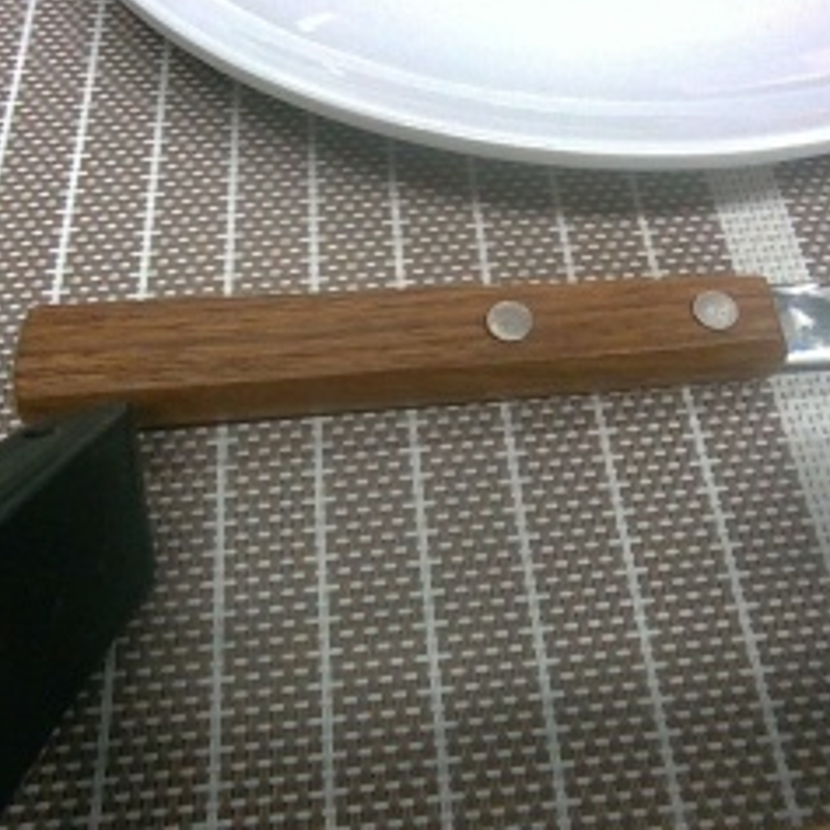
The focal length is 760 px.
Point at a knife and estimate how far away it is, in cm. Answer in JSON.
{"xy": [215, 358], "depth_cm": 9.2}
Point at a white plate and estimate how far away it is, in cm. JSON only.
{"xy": [590, 78], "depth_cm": 12.5}
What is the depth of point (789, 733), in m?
0.087
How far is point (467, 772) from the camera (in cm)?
8.5
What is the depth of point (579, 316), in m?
0.098
